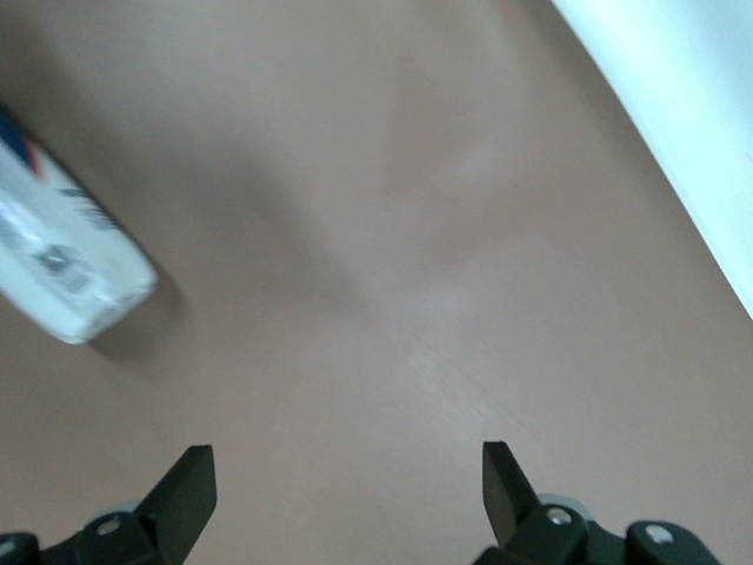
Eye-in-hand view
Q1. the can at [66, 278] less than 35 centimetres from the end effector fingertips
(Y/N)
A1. Y

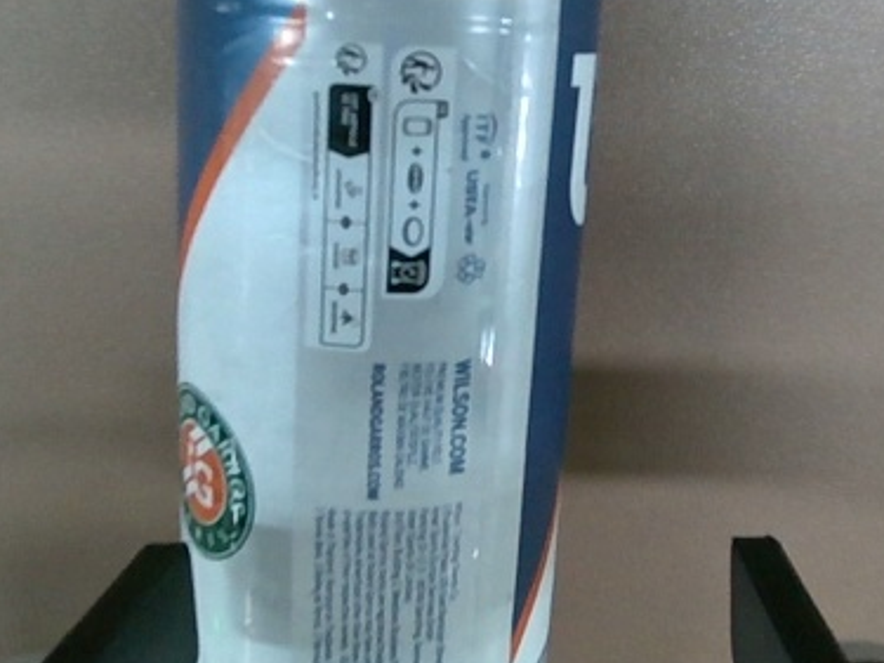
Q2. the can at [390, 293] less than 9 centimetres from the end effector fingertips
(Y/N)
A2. Y

